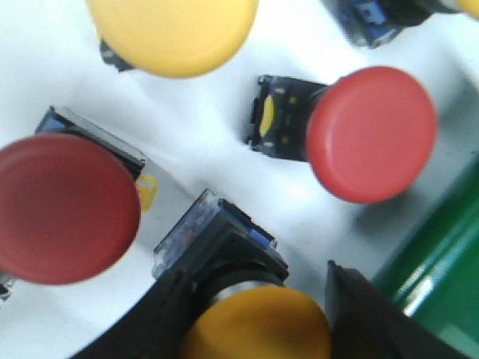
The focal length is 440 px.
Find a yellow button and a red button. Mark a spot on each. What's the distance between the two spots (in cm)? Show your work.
Yellow button: pixel (171, 38), depth: about 10.1 cm
Red button: pixel (53, 201), depth: about 10.6 cm
Difference in the image plane: about 4.7 cm
Depth difference = 10.6 - 10.1 = 0.5 cm
Straight-line distance = sqrt(difference in the image plane^2 + depth difference^2) = sqrt(4.7^2 + 0.5^2) = 4.7 cm
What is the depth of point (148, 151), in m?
0.182
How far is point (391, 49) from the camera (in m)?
0.198
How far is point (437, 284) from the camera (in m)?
0.151
